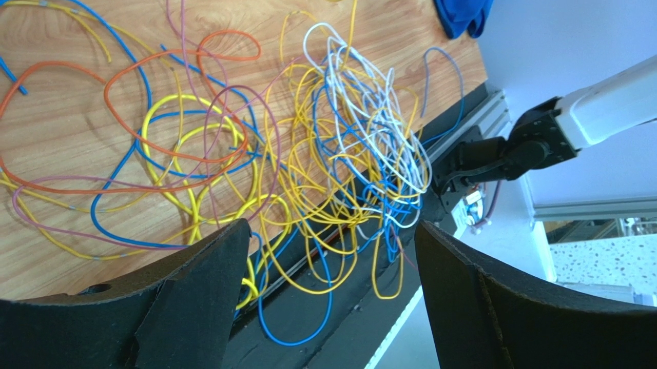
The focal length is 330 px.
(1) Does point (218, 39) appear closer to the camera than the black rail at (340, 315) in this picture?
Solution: Yes.
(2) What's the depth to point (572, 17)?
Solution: 0.578 metres.
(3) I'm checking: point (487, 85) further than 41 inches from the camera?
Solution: No.
